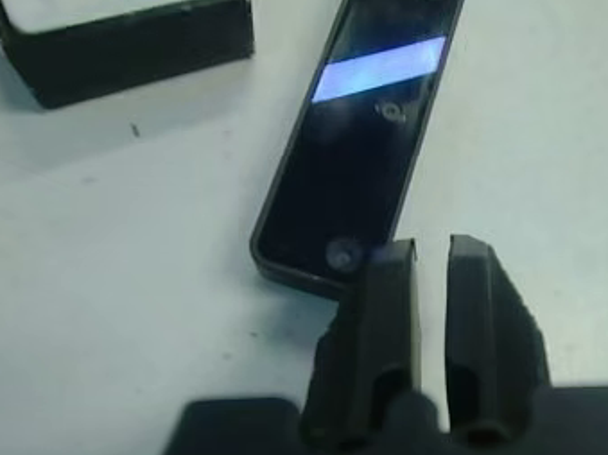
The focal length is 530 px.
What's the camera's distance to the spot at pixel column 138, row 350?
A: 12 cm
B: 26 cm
A

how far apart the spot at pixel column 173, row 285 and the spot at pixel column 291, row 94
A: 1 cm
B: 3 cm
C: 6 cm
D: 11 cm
C

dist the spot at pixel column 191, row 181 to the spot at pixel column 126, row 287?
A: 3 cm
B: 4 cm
A

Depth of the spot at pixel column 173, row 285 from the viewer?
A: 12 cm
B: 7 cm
A

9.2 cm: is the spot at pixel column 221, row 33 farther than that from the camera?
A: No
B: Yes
B

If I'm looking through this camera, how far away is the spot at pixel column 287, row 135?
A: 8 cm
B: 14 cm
B

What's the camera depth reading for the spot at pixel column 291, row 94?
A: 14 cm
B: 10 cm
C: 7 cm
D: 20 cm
A

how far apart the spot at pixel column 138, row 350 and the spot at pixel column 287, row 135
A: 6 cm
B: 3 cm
A

